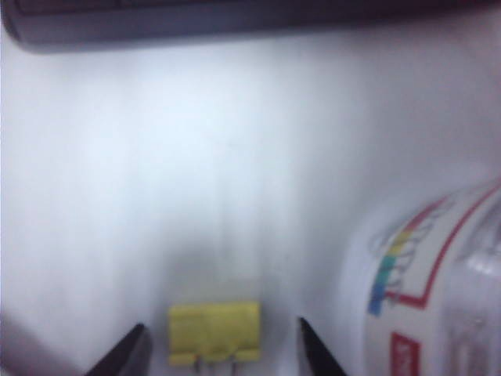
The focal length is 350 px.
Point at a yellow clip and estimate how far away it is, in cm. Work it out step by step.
Location: (213, 332)
Edge pixels: (169, 335), (259, 332)
Size in the image = sqrt((259 - 169)^2 + (335 - 332)^2) = 90 px
Physical size ≈ 2.5 cm
Distance from the camera = focal length * physical size / size in the image = 350 * 2.5 / 90 = 9.7 cm
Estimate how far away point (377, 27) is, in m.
0.134
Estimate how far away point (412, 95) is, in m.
0.131
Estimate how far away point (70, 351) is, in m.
0.104
